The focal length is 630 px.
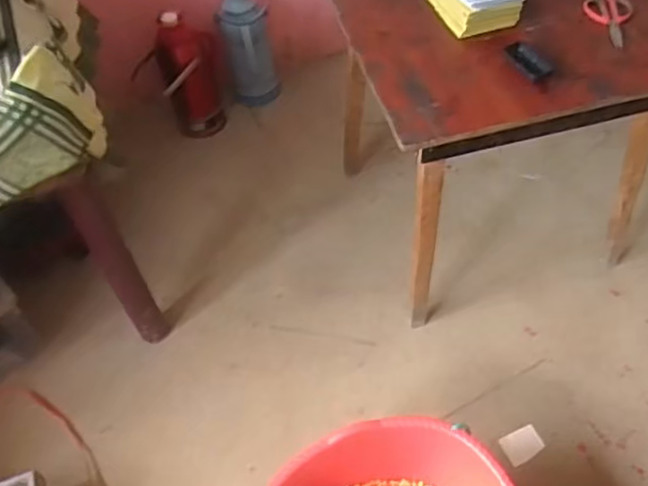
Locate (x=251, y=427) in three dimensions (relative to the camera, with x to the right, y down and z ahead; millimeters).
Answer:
(-157, 420, 1468)

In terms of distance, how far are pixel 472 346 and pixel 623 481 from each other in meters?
0.472

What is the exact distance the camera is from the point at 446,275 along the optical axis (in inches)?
67.64

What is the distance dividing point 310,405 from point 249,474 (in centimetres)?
20.1

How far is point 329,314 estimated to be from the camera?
5.338 ft

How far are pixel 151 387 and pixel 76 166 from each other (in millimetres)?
591

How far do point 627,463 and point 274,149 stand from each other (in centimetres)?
136.5

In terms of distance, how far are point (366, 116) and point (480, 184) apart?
389mm

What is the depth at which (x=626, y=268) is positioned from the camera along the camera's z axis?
1.608 metres

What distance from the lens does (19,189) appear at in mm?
1195

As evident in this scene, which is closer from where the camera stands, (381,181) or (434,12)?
(434,12)

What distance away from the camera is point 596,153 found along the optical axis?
1919 mm

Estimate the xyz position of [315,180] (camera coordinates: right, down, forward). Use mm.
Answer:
(-18, -193, 1990)

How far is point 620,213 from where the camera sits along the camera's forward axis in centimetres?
150.3

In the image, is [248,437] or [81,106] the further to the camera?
[248,437]

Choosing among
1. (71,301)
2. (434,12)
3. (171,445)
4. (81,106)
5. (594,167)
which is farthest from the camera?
(594,167)

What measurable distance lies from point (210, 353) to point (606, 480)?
96.8 centimetres

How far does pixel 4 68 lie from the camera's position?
1.184m

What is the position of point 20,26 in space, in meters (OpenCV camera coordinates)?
(-0.590, -0.428, 1.366)

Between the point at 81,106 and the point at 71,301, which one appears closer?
the point at 81,106

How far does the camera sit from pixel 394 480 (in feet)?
4.188

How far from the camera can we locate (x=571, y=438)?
1.392m

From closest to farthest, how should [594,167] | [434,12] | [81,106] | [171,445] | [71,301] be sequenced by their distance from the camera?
1. [81,106]
2. [434,12]
3. [171,445]
4. [71,301]
5. [594,167]
